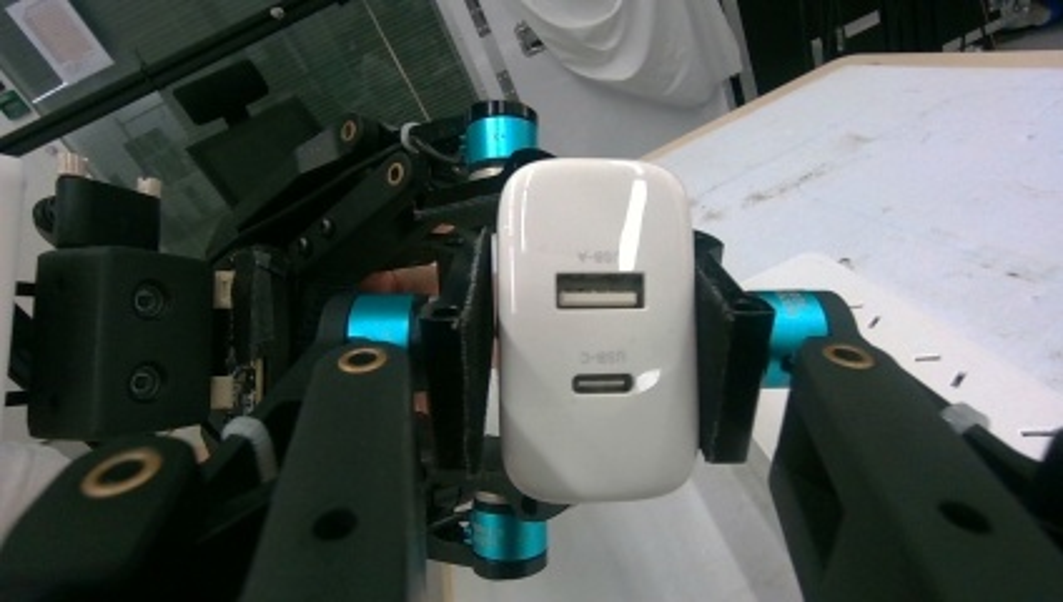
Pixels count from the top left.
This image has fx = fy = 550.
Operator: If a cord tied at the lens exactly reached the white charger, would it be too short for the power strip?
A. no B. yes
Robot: B.
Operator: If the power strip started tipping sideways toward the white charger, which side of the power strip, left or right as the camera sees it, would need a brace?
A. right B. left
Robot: B.
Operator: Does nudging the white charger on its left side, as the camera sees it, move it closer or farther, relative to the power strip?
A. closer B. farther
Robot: A.
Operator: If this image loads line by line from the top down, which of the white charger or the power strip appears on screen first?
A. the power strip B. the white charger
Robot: B.
